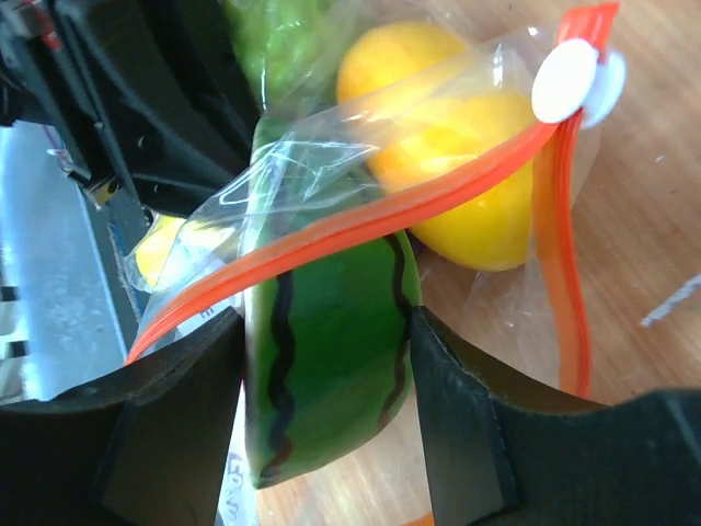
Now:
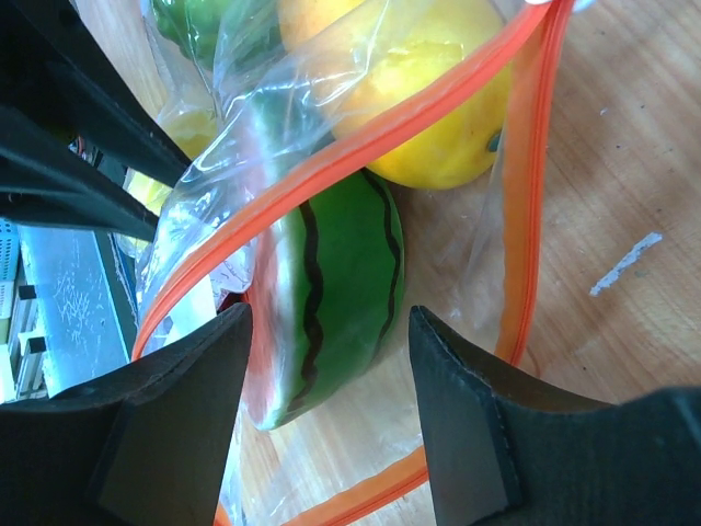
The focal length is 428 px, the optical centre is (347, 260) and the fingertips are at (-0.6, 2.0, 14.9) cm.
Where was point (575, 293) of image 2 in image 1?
[627, 325]
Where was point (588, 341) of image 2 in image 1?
[638, 368]
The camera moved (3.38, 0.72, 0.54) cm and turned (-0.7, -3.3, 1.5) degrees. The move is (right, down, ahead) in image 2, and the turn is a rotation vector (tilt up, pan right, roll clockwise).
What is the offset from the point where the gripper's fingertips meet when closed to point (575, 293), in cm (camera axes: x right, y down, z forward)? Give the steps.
Match in image 1: (627, 325)
Lens distortion: small
Without the rotation = (627, 325) rotated by (0.7, 3.3, -1.5) degrees = (665, 314)
Disparity in x = 665 − 575 = 90 px
Pixels from centre = 665 − 347 = 318 px
Depth = (focal length × move right − pixels from centre × move ahead) ÷ disparity = (428 × 3.38 − 318 × 0.54) ÷ 90 = (1446.64 − 171.72) ÷ 90 = 1274.92 ÷ 90 = 14.2 cm
Right of the camera = (x − centre x) × depth ÷ focal length = (575 − 347) × 14.2 ÷ 428 = 7.6 cm
Down from the camera = (y − centre y) × depth ÷ focal length = (293 − 260) × 14.2 ÷ 428 = 1.1 cm
Offset = (right, down, depth) − fingertips = (7.6, 1.1, 14.2) − (-0.6, 2.0, 14.9) = (8.2, -0.9, -0.7) cm
Would closing now pinch that exact spot? no
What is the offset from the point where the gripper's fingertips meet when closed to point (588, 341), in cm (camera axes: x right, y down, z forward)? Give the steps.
Match in image 1: (638, 368)
Lens distortion: small
Without the rotation = (638, 368) rotated by (0.7, 3.3, -1.5) degrees = (677, 359)
Disparity in x = 677 − 588 = 89 px
Pixels from centre = 677 − 347 = 330 px
Depth = (focal length × move right − pixels from centre × move ahead) ÷ disparity = (428 × 3.38 − 330 × 0.54) ÷ 89 = (1446.64 − 178.2) ÷ 89 = 1268.44 ÷ 89 = 14.3 cm
Right of the camera = (x − centre x) × depth ÷ focal length = (588 − 347) × 14.3 ÷ 428 = 8.1 cm
Down from the camera = (y − centre y) × depth ÷ focal length = (341 − 260) × 14.3 ÷ 428 = 2.7 cm
Offset = (right, down, depth) − fingertips = (8.1, 2.7, 14.3) − (-0.6, 2.0, 14.9) = (8.7, 0.7, -0.6) cm
Would closing now pinch that exact spot? no
